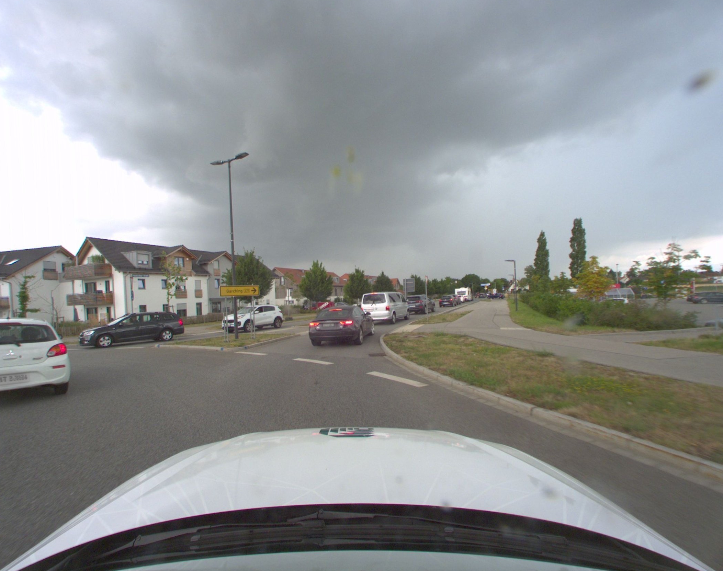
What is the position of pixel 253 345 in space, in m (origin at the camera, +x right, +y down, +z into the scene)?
(-4.18, 2.31, 12.46)

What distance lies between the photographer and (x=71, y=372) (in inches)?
213

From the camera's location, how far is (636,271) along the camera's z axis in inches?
665

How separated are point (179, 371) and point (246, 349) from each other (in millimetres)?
3886

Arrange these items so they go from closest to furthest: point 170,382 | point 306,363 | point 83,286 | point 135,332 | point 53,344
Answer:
point 53,344 → point 170,382 → point 306,363 → point 135,332 → point 83,286

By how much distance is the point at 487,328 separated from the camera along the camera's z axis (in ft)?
47.2

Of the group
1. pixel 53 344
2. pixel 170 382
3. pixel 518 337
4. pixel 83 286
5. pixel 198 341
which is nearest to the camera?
pixel 53 344

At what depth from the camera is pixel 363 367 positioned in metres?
7.65

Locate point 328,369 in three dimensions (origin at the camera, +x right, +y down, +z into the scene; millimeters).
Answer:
(-781, 1913, 7539)

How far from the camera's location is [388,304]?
770 inches

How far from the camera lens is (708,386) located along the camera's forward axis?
502cm

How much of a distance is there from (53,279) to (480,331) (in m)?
48.9

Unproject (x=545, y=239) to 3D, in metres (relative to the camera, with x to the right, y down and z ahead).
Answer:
(42.60, -10.48, 80.96)

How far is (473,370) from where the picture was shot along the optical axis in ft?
21.6

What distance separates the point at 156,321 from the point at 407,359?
13981 millimetres

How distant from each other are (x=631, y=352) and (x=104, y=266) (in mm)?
42371

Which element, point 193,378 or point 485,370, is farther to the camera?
point 193,378

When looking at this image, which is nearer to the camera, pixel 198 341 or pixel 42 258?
pixel 198 341

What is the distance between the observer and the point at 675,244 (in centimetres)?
1630

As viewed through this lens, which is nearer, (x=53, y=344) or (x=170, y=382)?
(x=53, y=344)

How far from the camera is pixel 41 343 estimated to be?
5.25 metres

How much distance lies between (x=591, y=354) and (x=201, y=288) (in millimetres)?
43531

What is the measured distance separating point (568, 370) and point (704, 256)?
15263 mm
